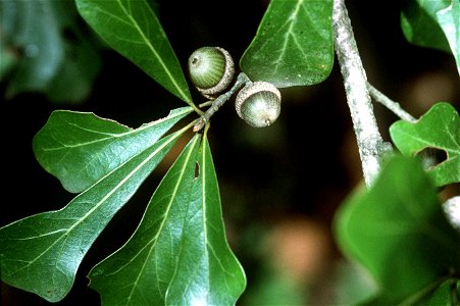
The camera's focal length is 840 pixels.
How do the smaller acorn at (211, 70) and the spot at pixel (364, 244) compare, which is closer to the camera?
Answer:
the spot at pixel (364, 244)
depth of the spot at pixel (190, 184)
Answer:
21.0 cm
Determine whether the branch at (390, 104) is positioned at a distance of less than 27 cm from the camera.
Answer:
yes
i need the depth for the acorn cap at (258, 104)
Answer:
20.9 cm
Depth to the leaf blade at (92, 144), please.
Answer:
21.3 cm
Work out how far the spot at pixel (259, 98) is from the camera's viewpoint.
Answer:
20.9 cm
